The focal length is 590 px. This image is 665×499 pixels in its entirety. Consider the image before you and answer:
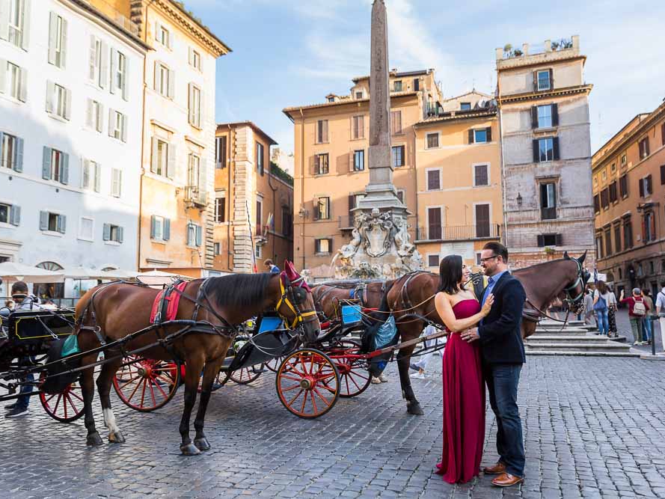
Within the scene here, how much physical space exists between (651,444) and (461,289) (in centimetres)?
254

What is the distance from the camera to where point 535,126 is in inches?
1426

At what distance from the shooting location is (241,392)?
8122 millimetres

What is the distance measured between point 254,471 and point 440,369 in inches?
255

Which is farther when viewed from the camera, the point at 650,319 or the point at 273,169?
the point at 273,169

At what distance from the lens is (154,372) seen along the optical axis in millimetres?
7072

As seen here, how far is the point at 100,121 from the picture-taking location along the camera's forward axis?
25.7 m

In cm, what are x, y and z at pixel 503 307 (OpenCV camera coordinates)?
(119, 41, 409)

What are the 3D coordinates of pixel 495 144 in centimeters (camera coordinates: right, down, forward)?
(1021, -655, 3678)

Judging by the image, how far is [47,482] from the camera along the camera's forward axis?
4.37 m

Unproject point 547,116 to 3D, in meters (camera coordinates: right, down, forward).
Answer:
(13.29, -8.21, 36.22)

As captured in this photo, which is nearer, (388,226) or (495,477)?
(495,477)

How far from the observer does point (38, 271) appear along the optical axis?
1631 centimetres

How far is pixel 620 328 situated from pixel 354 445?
19.0 metres

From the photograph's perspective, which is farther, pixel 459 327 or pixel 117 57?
pixel 117 57

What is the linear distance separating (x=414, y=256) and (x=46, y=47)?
1761 centimetres

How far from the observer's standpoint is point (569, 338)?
13519 millimetres

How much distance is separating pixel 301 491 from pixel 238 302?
196 cm

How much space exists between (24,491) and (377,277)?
34.0ft

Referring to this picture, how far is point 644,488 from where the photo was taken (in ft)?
13.5

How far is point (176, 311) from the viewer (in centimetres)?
550

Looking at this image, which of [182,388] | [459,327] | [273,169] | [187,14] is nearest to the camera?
[459,327]

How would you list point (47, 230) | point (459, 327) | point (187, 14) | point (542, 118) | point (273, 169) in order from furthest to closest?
point (273, 169), point (542, 118), point (187, 14), point (47, 230), point (459, 327)
